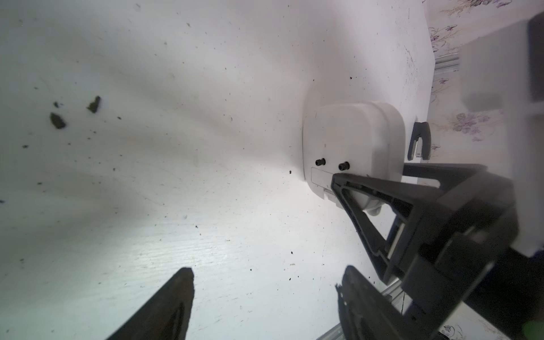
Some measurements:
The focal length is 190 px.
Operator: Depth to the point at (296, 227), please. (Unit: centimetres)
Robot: 22.4 centimetres.
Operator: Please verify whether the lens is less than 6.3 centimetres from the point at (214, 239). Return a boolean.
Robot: False
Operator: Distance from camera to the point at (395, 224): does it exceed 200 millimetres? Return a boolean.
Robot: False
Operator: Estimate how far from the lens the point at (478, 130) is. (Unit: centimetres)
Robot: 64.2 centimetres.
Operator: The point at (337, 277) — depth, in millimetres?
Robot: 307 millimetres.
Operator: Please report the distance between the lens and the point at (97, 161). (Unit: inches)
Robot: 4.0 inches.
